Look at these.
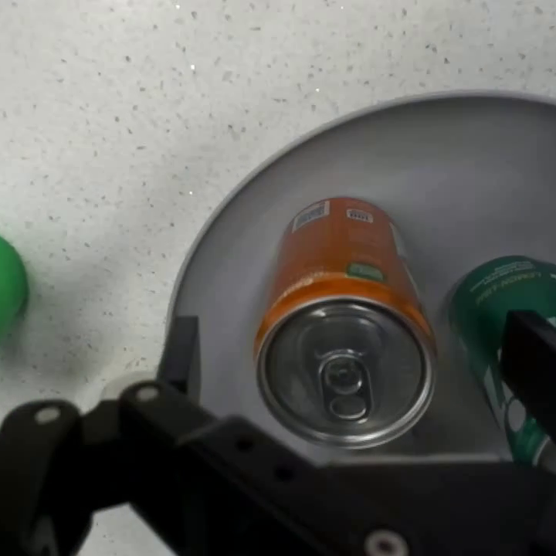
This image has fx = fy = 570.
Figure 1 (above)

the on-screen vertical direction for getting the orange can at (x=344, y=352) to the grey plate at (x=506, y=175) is up
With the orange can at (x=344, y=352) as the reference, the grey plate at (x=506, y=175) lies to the right in the picture.
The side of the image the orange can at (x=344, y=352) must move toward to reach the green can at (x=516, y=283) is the right.
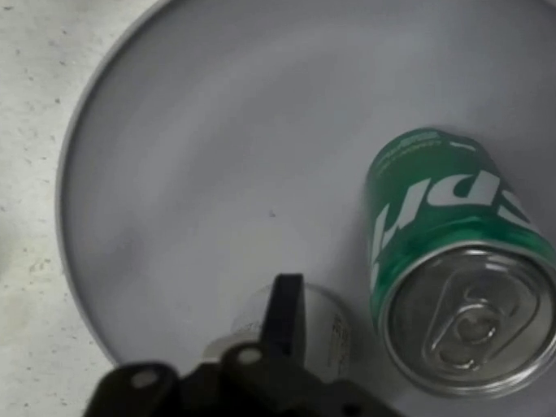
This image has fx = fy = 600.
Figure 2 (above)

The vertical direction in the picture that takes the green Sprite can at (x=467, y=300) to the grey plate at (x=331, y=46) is up.
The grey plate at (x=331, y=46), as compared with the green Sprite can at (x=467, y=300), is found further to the left in the image.
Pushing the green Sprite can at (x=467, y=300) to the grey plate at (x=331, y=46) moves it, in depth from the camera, farther
